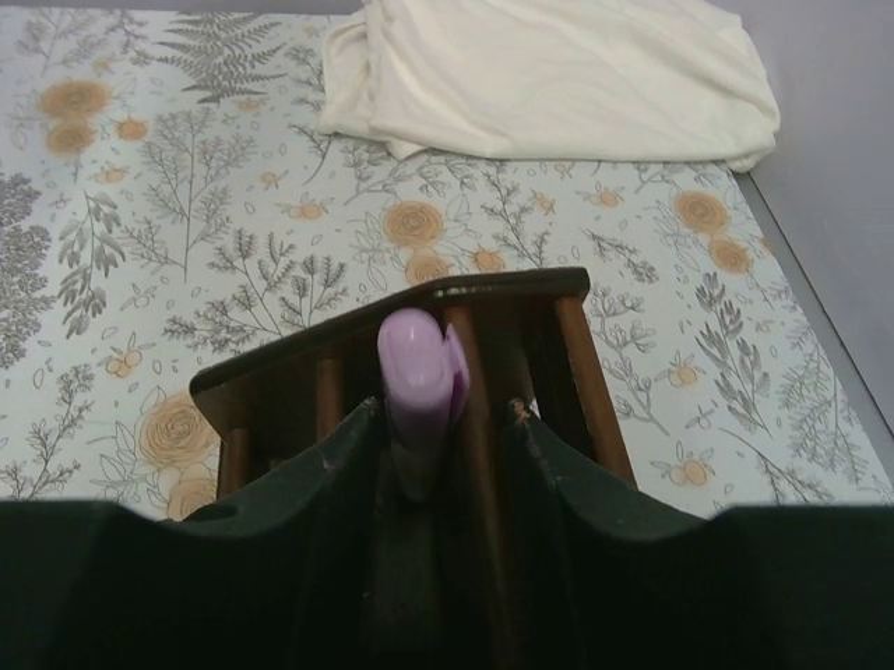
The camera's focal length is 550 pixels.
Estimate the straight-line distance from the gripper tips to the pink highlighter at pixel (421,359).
approx 24 mm
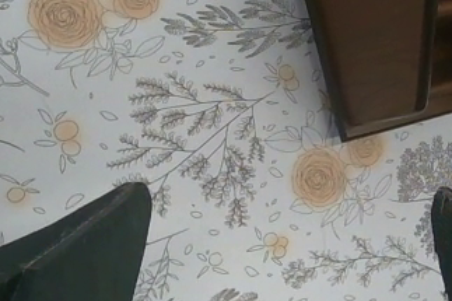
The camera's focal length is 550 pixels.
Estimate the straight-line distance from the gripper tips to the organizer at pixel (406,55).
approx 159 mm
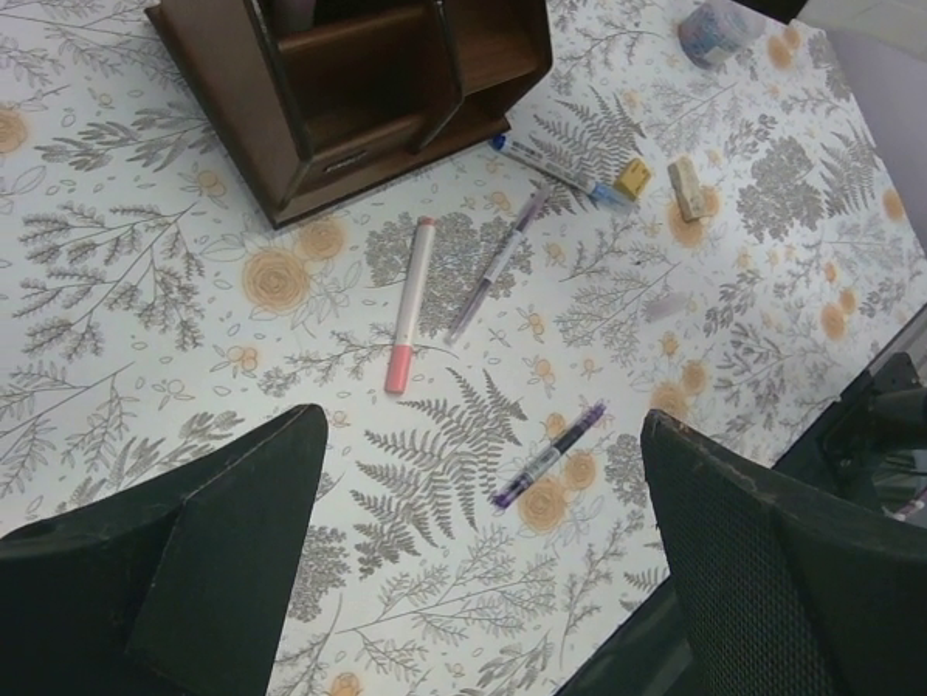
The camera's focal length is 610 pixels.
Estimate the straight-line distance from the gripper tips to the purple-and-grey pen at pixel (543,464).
approx 295 mm
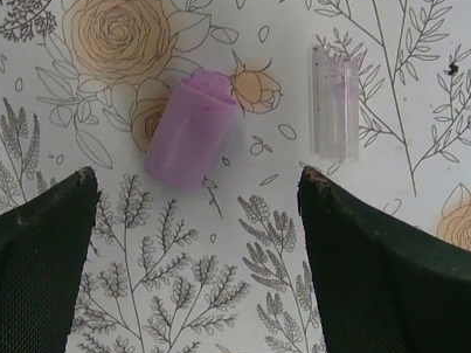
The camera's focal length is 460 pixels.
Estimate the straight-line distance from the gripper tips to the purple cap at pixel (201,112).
approx 26 mm
